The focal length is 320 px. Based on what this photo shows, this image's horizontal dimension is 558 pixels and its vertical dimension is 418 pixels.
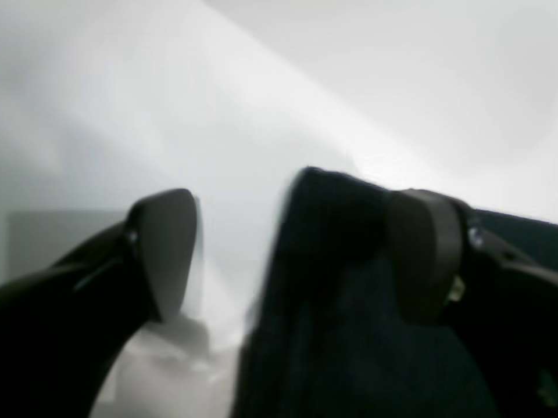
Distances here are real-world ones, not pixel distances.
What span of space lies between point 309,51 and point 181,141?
0.070 meters

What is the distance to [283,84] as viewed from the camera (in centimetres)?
14.0

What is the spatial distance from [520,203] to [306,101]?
0.110 metres

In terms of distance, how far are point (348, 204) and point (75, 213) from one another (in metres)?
0.112

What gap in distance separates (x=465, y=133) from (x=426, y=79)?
0.031m

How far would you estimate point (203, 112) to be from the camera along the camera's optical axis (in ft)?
0.455

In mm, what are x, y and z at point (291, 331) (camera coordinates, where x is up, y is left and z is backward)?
(-51, -5, -131)

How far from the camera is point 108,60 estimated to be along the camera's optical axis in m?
0.139

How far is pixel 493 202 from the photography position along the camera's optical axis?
0.459 feet

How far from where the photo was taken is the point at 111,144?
137mm

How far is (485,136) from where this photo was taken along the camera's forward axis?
14.1 cm

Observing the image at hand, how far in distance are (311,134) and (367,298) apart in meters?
0.073

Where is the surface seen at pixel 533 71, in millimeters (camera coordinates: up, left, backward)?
(66, -121, -143)

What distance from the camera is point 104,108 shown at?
0.138m

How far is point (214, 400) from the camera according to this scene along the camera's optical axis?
13.3cm

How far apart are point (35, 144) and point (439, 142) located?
0.174 meters

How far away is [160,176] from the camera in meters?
0.137

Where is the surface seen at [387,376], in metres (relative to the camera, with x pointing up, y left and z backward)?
(-0.066, -0.043, -0.121)
